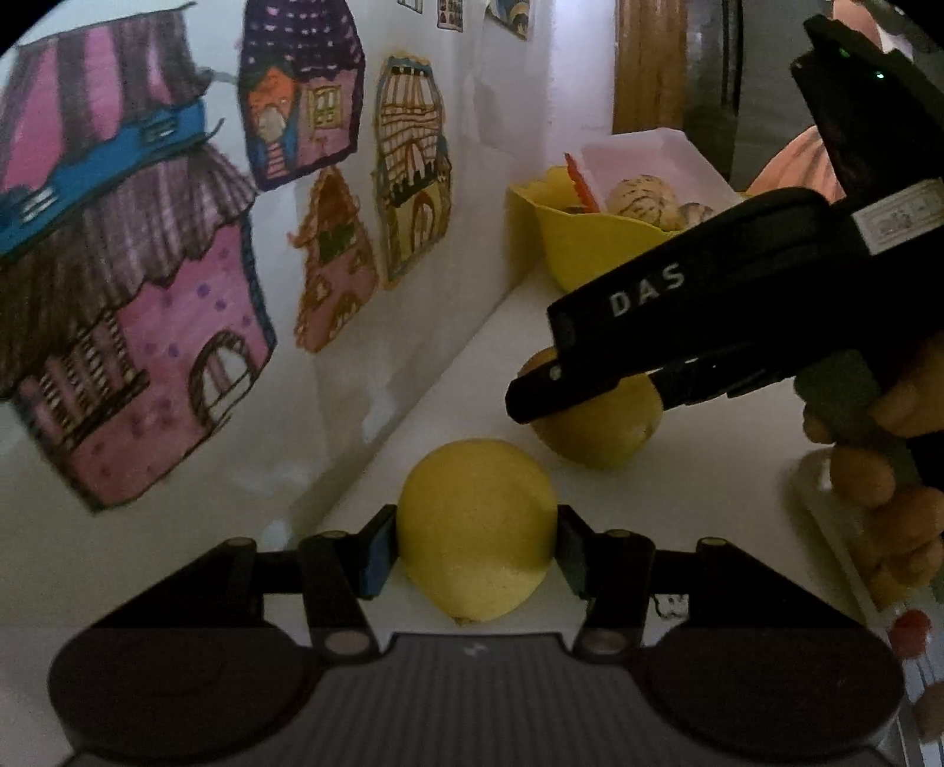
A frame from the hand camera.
Camera depth of the yellow bowl seen at (584,246) relative to the small yellowish fruit seen at (477,512): farther.
Along the image's vertical axis, the yellow bowl seen at (584,246) is displaced from the small yellowish fruit seen at (477,512) in this direction: up.
